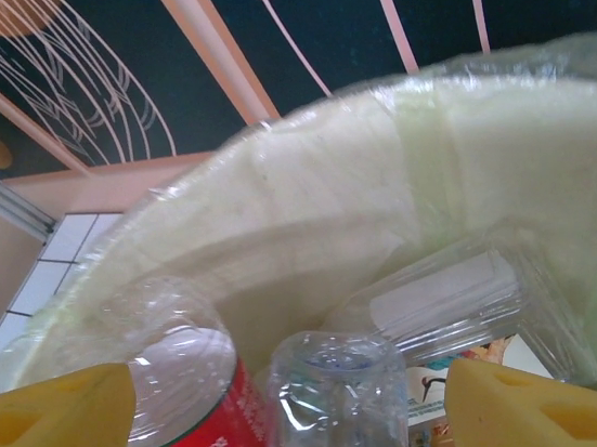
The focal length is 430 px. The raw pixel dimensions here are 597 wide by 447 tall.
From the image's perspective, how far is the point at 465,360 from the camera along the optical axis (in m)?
0.087

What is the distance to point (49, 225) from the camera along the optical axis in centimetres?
83.8

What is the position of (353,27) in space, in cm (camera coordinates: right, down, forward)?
(4.2, -15.1, 33.1)

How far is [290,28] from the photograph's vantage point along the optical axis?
1.130 feet

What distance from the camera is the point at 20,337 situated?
166 mm

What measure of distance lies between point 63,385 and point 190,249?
0.117 metres

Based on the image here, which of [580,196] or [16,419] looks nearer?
[16,419]

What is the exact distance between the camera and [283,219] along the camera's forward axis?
20.4 cm

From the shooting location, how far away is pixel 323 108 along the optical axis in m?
0.169

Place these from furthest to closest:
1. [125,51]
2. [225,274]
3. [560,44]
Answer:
1. [125,51]
2. [225,274]
3. [560,44]

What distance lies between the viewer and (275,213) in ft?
0.657

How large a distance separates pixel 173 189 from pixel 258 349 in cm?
11.6

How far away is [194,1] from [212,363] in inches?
11.81

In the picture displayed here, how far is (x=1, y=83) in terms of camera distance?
1.632 feet

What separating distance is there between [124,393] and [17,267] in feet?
2.873

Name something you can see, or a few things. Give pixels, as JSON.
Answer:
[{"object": "clear bottle", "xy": [334, 406]}]

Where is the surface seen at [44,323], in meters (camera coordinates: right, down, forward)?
(-0.102, 0.040, 0.166)

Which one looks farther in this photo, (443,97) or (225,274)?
(225,274)
